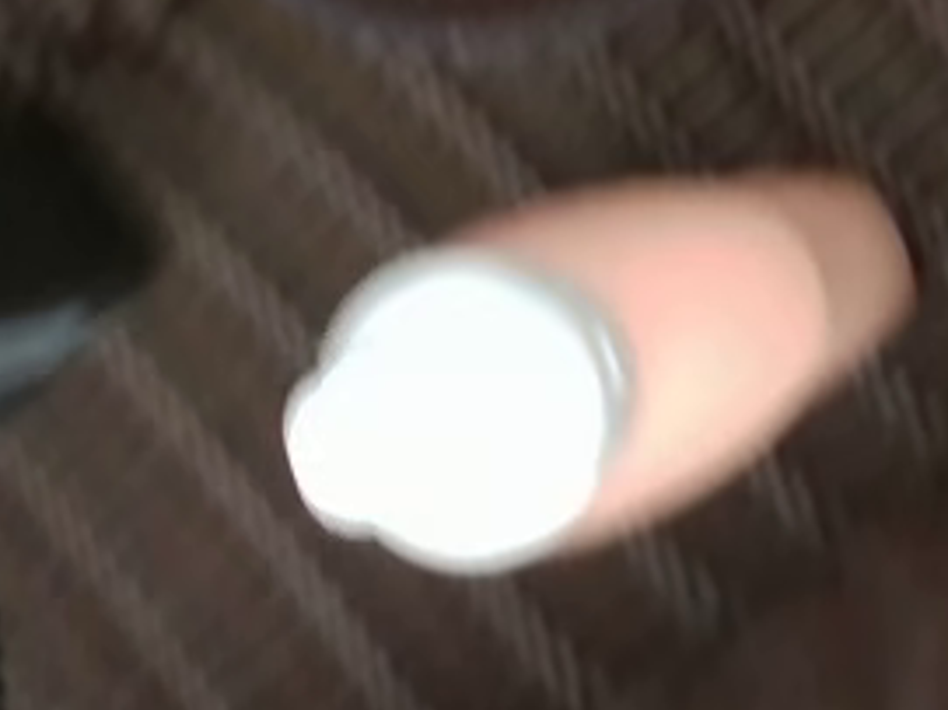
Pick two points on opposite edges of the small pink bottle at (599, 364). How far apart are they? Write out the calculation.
Physical size ≈ 3.3 cm
Edge pixels: (538, 205), (657, 512)
Size in the image = sqrt((657 - 538)^2 + (512 - 205)^2) = 329 px
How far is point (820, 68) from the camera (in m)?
0.29
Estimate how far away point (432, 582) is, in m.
0.30
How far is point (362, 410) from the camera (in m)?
0.18
